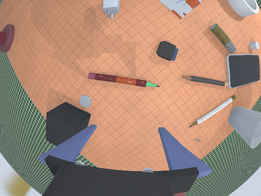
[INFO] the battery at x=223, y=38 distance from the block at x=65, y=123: 32.4 centimeters.
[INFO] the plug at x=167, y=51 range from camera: 16.9 centimeters.
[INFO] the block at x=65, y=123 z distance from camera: 15.3 centimeters.
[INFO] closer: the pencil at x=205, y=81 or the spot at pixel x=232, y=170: The pencil at x=205, y=81.
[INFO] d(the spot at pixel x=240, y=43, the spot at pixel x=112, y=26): 30.1 centimeters.
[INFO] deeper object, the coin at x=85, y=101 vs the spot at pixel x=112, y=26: The coin at x=85, y=101.
